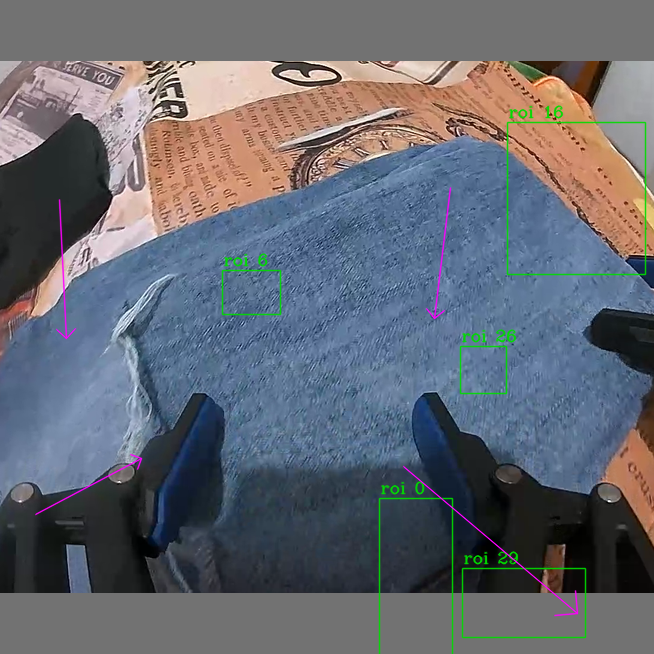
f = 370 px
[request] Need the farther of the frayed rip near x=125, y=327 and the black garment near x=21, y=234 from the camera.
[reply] black garment
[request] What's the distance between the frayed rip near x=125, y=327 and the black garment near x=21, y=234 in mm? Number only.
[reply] 276
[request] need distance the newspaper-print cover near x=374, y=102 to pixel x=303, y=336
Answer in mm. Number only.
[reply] 251
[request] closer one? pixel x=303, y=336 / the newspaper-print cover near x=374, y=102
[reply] pixel x=303, y=336
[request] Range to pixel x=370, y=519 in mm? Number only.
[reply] 100
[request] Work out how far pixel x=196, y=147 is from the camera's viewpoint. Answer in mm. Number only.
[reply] 242
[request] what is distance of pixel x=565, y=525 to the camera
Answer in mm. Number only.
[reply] 59
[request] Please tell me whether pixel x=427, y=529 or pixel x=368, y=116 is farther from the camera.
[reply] pixel x=368, y=116
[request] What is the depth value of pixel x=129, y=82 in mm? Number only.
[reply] 363
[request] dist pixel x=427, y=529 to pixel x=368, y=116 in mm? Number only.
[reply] 291
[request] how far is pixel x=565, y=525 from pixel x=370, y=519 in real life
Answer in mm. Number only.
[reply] 58
